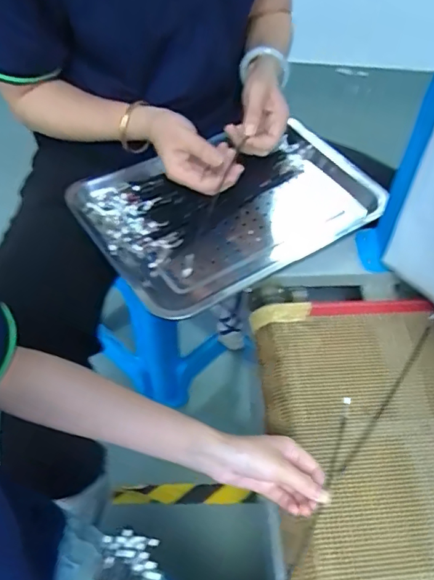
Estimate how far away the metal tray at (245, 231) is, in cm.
71.0
